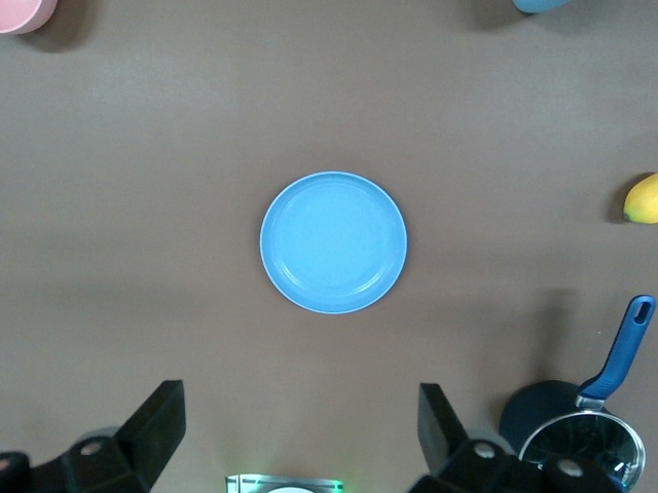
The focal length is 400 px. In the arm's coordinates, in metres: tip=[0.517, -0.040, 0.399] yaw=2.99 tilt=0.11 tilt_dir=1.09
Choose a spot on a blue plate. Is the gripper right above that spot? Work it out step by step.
Blue plate: pixel (332, 233)
Going straight down, the gripper lands at: (330, 229)
Offset right in the image ~ 0.003 m
Offset up in the image ~ -0.006 m
Image right, in the arm's axes = (cos(yaw), sin(yaw)) = (cos(2.99), sin(2.99)) = (-0.989, 0.151)
Image up, in the arm's axes = (-sin(yaw), cos(yaw)) = (-0.151, -0.989)
Move = offset right * image right + offset up * image up = 0.003 * (-0.989, 0.151) + (-0.006) * (-0.151, -0.989) = (-0.002, 0.006) m
New position = tip + move = (0.517, -0.040) + (-0.002, 0.006) = (0.515, -0.034) m
Distance to move = sqrt((-0.002)**2 + 0.006**2) = 0.006 m
Lined up (within 0.02 m)? 0.006 < 0.02, so yes
